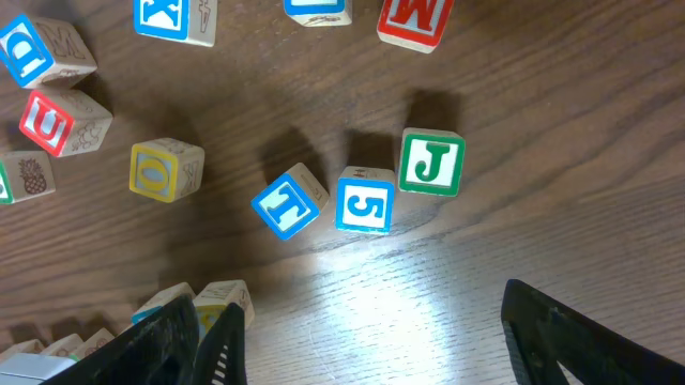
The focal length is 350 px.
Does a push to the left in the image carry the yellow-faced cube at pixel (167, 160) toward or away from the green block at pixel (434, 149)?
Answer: away from
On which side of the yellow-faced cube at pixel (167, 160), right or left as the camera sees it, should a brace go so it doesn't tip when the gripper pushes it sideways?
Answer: left
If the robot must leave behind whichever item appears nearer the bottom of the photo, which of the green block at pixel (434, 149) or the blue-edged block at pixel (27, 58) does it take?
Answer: the blue-edged block
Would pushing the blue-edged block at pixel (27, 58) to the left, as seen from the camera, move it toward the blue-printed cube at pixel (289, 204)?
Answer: no
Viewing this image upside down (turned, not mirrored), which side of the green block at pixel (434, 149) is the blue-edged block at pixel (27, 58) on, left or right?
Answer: right
